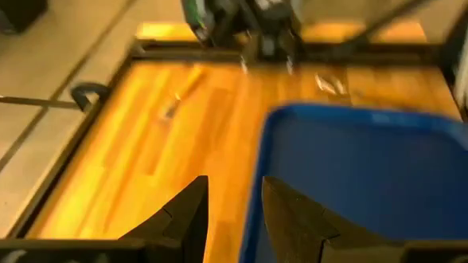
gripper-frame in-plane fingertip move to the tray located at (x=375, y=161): Right: 263 millimeters / down: 123 millimeters
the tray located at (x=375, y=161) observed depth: 437 millimeters
